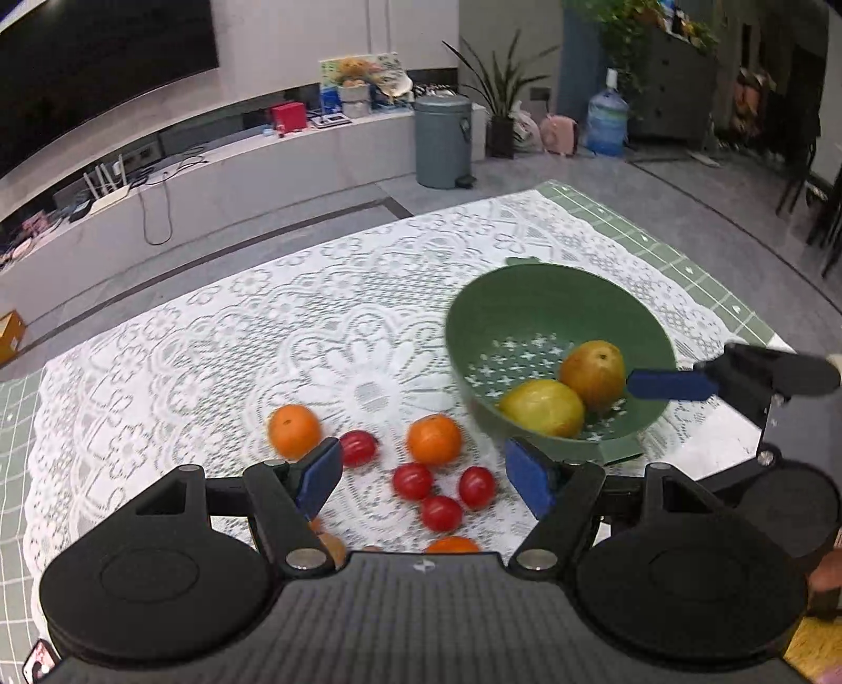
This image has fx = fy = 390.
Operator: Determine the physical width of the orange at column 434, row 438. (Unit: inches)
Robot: Maybe 1.7 in.
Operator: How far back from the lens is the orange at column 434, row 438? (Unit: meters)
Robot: Looks like 0.291 m.
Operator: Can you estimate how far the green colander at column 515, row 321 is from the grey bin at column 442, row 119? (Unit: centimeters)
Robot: Looks like 136.6 cm.
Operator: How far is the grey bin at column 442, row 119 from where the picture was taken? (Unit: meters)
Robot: The grey bin at column 442, row 119 sits about 1.407 m away.
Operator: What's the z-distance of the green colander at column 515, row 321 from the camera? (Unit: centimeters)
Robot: Roughly 39.2 cm.
